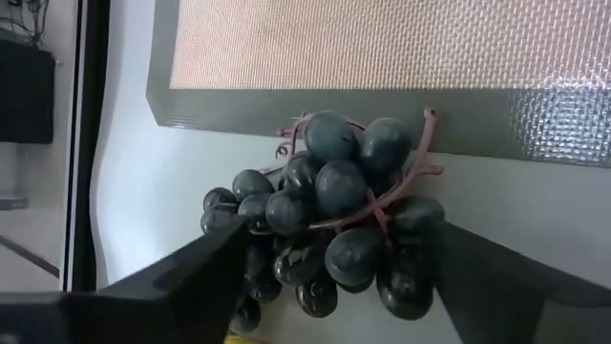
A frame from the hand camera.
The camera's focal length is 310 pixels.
Lining my fingers up with the dark grapes at (328, 223) takes a sideways move of 0.003 m left.
